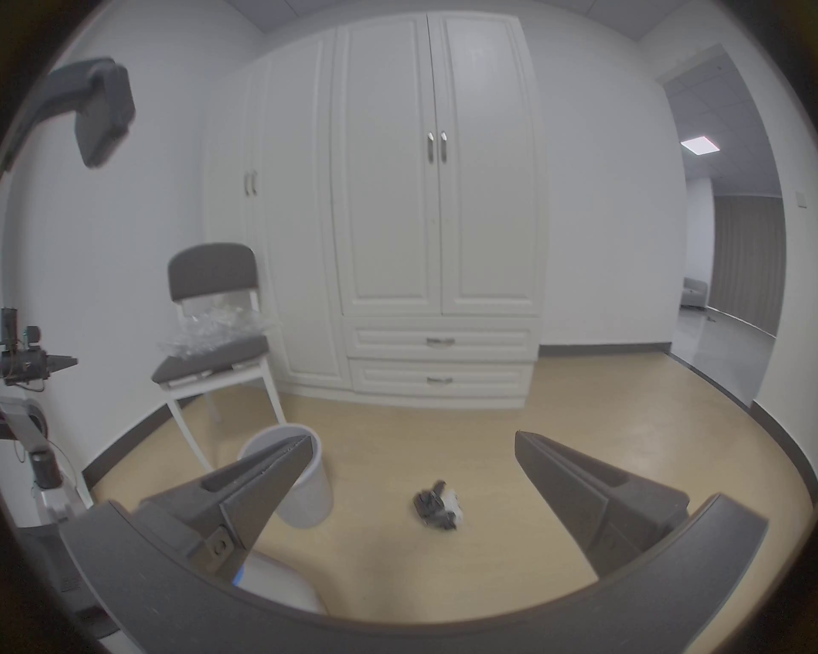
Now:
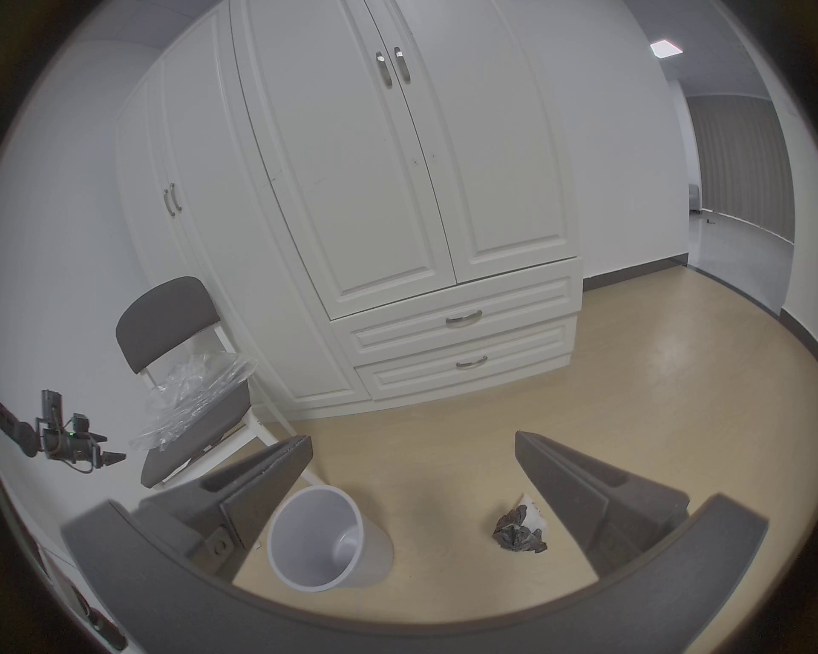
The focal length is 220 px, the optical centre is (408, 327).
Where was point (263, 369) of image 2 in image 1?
[275, 337]
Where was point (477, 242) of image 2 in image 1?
[463, 288]
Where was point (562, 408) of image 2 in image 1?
[505, 436]
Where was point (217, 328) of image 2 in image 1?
[252, 293]
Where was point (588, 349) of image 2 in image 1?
[544, 400]
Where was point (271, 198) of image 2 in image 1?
[329, 215]
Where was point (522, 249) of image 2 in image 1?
[496, 301]
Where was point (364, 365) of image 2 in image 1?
[356, 358]
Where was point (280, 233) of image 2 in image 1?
[328, 242]
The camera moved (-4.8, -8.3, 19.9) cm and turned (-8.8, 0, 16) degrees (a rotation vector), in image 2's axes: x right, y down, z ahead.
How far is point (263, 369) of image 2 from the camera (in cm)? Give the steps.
In image 1: (275, 337)
Lens distortion: too large to triangulate
Depth: about 78.3 cm
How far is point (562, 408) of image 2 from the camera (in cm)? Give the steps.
In image 1: (505, 436)
Lens distortion: too large to triangulate
Depth: about 62.5 cm
